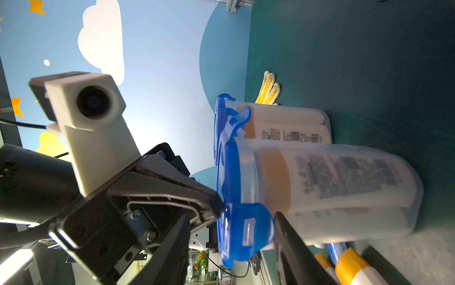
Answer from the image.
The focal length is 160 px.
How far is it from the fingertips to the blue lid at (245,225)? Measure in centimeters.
1.0cm
